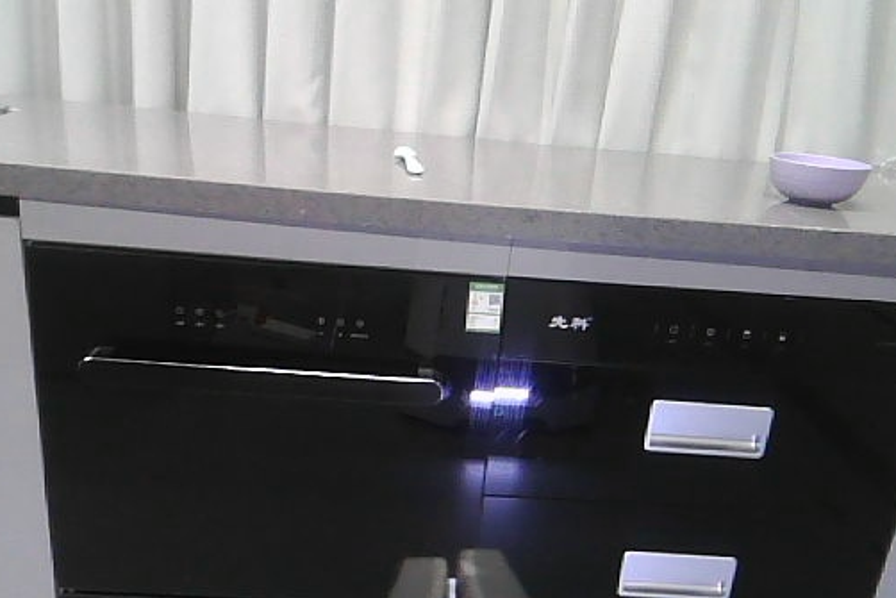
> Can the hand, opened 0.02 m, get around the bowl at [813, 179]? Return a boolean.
false
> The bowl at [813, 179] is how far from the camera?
Maybe 1.164 m.
